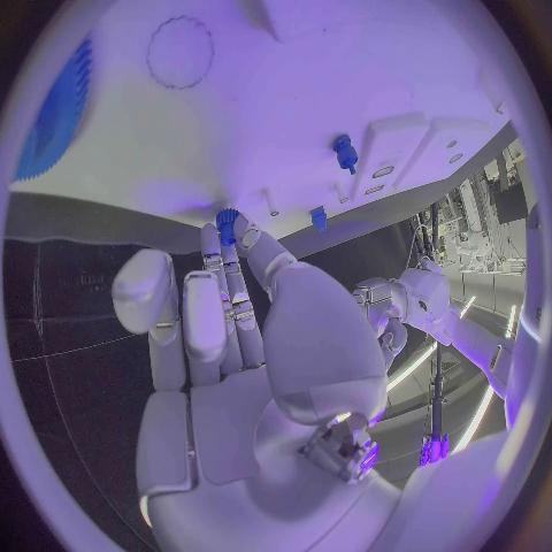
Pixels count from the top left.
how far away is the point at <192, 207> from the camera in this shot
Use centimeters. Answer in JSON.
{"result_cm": 11.6}
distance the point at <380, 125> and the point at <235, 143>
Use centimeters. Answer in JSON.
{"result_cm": 9.7}
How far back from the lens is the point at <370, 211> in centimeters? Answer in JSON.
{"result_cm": 26.6}
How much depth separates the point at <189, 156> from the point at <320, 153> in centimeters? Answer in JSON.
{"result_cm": 2.8}
